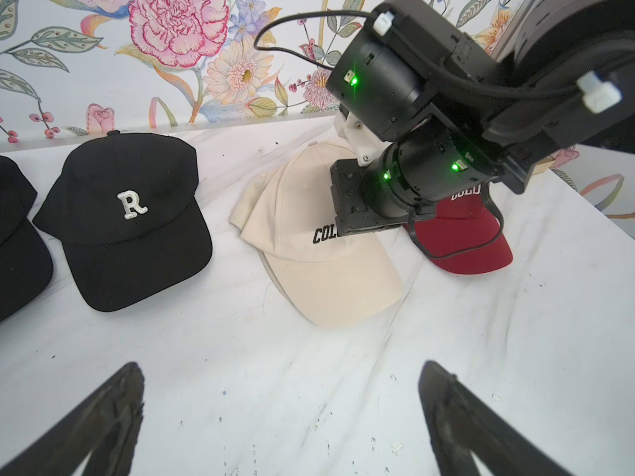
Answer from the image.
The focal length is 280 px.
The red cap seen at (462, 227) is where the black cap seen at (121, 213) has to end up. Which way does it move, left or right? Right
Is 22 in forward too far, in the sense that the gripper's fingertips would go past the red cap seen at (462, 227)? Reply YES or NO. YES
